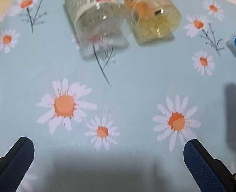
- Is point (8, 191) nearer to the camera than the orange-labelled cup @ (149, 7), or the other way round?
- Point (8, 191) is nearer.
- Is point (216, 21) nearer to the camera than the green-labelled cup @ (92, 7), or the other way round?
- The green-labelled cup @ (92, 7) is nearer.
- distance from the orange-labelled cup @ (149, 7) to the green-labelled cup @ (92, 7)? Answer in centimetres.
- Approximately 6.8 cm.
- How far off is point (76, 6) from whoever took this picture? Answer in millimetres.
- Close to 177 mm.
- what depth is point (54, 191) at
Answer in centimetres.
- Close to 16.4 cm.
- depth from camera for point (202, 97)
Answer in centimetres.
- Roughly 22.1 cm from the viewpoint.
